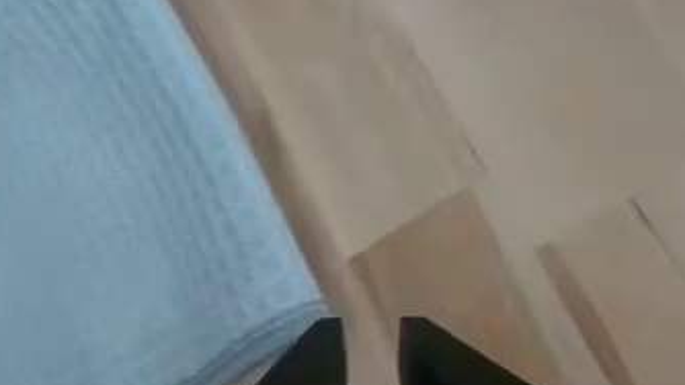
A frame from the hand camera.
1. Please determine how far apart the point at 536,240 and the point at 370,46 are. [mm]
about 67 mm
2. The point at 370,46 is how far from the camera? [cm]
about 18 cm
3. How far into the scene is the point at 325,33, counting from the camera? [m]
about 0.19 m
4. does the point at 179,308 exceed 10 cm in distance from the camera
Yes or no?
yes
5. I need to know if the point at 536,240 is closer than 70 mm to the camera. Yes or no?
no
